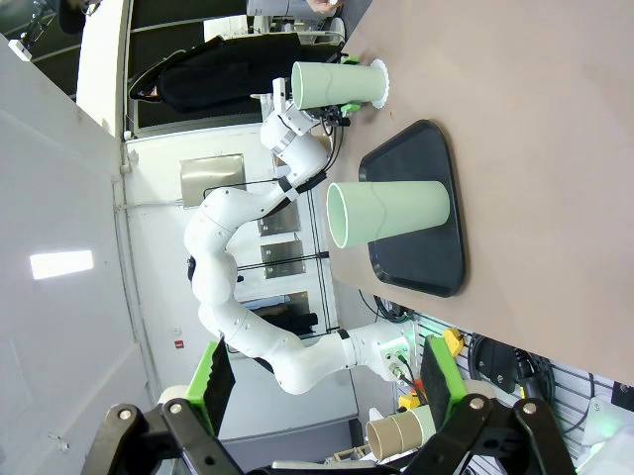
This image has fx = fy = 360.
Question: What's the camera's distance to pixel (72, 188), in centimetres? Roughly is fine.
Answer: 260 cm

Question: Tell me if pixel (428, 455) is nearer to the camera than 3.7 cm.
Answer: nope

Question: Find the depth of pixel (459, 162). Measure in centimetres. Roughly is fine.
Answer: 45 cm

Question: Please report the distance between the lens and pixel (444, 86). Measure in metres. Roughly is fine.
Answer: 0.44 m

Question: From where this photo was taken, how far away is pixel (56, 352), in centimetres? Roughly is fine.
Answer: 203 cm

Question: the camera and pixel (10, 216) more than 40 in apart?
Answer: yep

